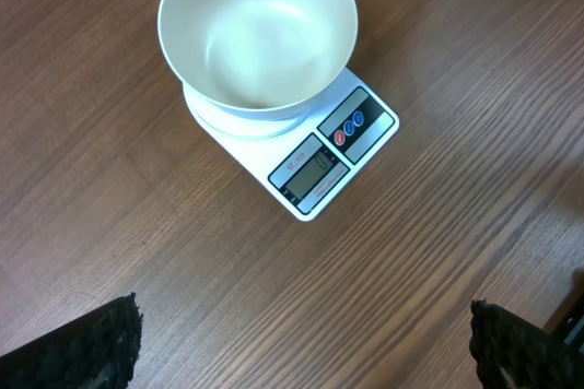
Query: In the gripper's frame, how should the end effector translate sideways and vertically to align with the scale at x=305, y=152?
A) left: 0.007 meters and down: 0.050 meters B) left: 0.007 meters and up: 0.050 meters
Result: A
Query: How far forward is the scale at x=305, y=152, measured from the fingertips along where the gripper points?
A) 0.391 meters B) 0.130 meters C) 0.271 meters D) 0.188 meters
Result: C
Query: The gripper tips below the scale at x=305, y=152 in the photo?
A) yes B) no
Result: A
